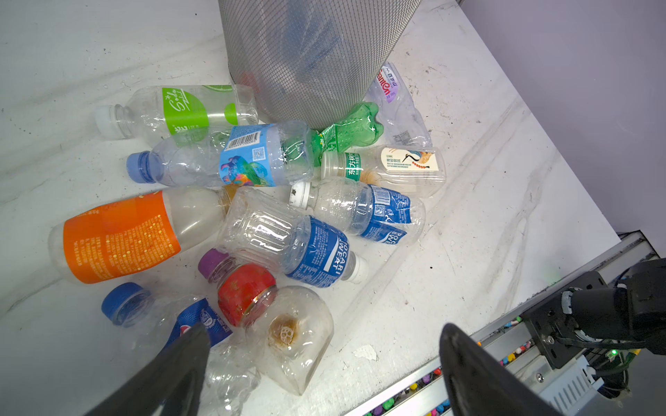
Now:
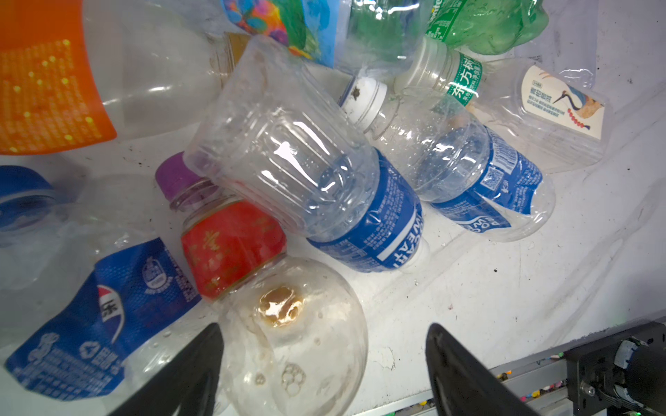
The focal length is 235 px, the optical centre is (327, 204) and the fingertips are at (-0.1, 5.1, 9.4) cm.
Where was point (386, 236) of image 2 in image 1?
[323, 256]
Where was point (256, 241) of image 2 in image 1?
[258, 282]
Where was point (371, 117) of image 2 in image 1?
[306, 200]
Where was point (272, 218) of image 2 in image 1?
[264, 268]
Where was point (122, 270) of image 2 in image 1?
[191, 316]
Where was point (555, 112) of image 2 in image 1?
[405, 166]
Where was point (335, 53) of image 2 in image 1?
[274, 181]
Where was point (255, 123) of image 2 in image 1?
[244, 222]
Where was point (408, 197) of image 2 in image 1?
[332, 233]
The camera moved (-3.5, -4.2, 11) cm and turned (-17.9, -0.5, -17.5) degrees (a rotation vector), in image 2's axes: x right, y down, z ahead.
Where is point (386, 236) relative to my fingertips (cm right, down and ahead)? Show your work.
Match in image 1: (323, 256)
Lens distortion: small
With the camera's turn undone = (323, 256) rotated by (17.9, 0.5, 17.5) degrees = (321, 180)
Parallax in x = 321 - 386 = -65 px
Pixels from centre = 321 - 327 = -6 px
Depth = (focal length × move right - pixels from centre × move ahead) / parallax = (235 × (-3.5) - (-6) × 11) / (-65) = (-822.5 - (-66)) / (-65) = -756.5 / (-65) = 11.6 cm
Right of the camera = (x - centre x) × depth / focal length = (386 - 327) × 11.6 / 235 = 2.9 cm
Down from the camera = (y - centre y) × depth / focal length = (236 - 204) × 11.6 / 235 = 1.6 cm
From the fingertips = (right, down, depth) - fingertips = (2.9, 1.6, 11.6) - (-0.1, 5.1, 9.4) = (3.0, -3.5, 2.2) cm
Between the fingers? no
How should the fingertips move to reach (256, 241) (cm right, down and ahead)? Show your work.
Match in image 1: (258, 282)
Lens distortion: small, but non-square pixels can throw off triangulation
Depth ≈ 11.7 cm
Right of the camera = (x - centre x) × depth / focal length = (256 - 327) × 11.7 / 235 = -3.5 cm
Down from the camera = (y - centre y) × depth / focal length = (241 - 204) × 11.7 / 235 = 1.8 cm
From the fingertips = (right, down, depth) - fingertips = (-3.5, 1.8, 11.7) - (-0.1, 5.1, 9.4) = (-3.4, -3.3, 2.3) cm
Between the fingers? no
